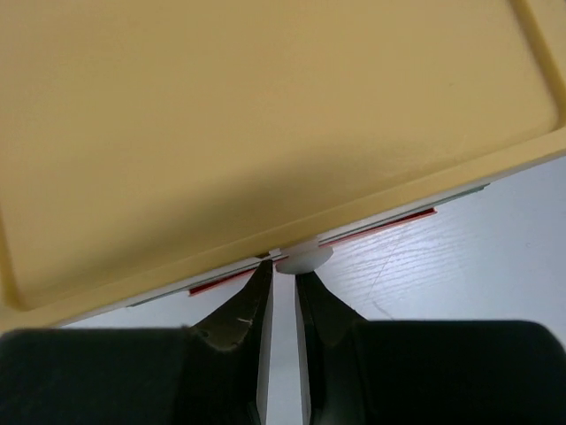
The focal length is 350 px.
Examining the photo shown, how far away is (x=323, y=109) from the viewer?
9.9cm

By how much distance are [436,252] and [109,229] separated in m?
0.27

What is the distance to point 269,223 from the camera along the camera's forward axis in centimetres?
9.7

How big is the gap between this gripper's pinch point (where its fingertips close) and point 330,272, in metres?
0.17

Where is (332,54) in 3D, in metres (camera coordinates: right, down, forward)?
(0.013, -0.046, 0.100)

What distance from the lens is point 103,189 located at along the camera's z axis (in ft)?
0.34

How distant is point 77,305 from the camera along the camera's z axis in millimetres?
97

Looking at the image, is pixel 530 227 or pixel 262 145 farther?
pixel 530 227

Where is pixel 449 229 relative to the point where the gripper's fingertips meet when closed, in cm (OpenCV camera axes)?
(14.4, -1.0, 15.3)

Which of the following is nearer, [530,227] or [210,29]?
[210,29]

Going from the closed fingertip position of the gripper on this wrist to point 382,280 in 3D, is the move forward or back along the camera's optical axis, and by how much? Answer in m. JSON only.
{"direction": "forward", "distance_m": 0.154}

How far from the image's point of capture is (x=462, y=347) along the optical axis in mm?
33

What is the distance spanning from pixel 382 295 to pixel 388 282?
0.01 m

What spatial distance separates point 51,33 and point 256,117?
0.240ft

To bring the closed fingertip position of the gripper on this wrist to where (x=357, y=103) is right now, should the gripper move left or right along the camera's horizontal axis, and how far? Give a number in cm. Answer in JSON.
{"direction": "right", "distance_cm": 2.2}

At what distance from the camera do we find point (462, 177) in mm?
91

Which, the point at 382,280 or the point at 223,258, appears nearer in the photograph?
the point at 223,258

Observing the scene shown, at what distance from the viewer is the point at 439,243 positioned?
0.988 ft

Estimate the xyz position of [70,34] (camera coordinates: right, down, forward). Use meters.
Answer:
(-0.069, -0.057, 0.109)

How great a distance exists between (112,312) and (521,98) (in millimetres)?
350

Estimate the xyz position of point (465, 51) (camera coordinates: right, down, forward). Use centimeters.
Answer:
(4.9, -4.5, 9.5)

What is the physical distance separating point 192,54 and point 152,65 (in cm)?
1.3

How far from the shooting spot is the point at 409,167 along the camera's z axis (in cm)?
9.5

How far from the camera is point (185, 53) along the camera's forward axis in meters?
0.10

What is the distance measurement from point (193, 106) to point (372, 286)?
0.24 m
